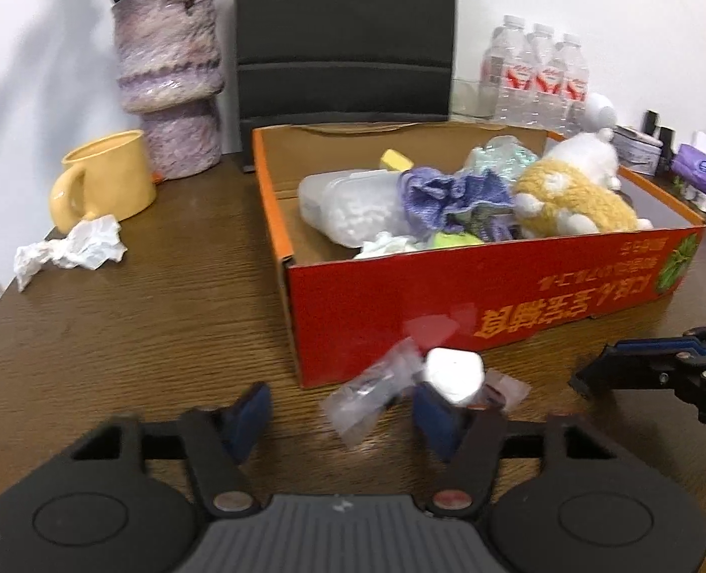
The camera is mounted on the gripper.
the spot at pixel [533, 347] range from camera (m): 0.193
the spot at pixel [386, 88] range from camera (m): 0.396
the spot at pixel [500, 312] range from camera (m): 0.170
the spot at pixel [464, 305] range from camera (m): 0.158
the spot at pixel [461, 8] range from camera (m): 0.438
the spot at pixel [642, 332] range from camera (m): 0.202
